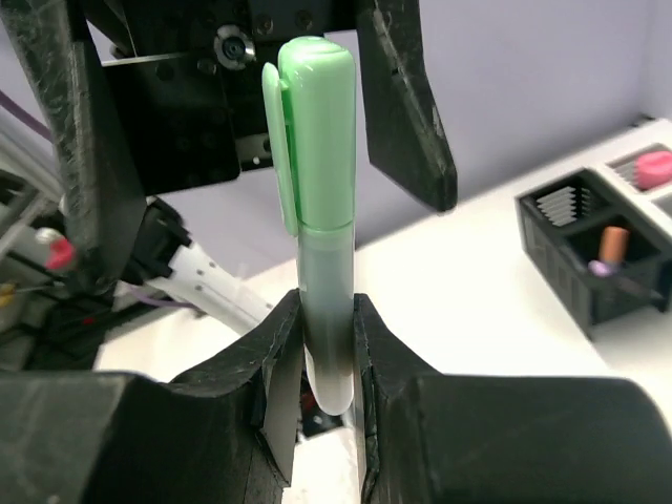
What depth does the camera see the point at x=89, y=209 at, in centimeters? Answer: 9.2cm.
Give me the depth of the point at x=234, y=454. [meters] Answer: 0.043m.
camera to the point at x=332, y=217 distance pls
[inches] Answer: 4.0in.
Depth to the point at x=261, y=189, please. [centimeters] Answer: 78.0cm.
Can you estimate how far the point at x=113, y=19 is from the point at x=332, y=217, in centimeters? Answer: 11.5cm.
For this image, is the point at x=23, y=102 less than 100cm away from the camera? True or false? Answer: True.
